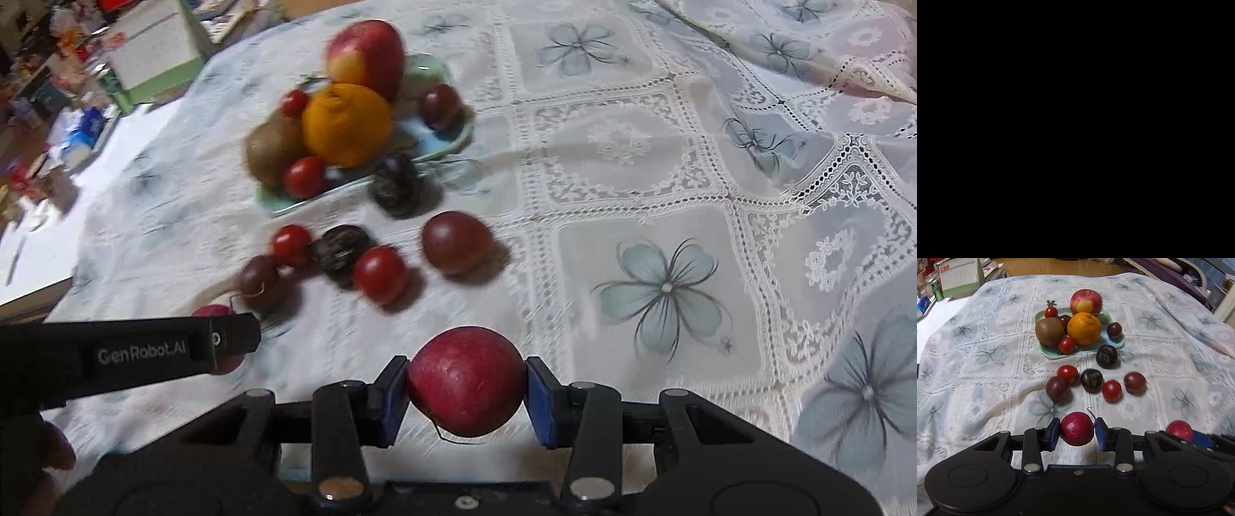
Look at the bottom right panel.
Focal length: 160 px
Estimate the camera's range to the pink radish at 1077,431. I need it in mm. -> 133 millimeters from the camera.
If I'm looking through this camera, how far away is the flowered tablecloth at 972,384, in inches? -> The flowered tablecloth at 972,384 sits about 9.5 inches away.
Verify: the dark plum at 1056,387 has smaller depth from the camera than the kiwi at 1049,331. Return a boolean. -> true
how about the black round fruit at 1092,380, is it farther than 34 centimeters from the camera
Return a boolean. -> false
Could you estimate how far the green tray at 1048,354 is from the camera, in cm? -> Its depth is about 30.0 centimeters.
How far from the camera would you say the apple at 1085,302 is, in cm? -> Roughly 29.8 centimeters from the viewpoint.
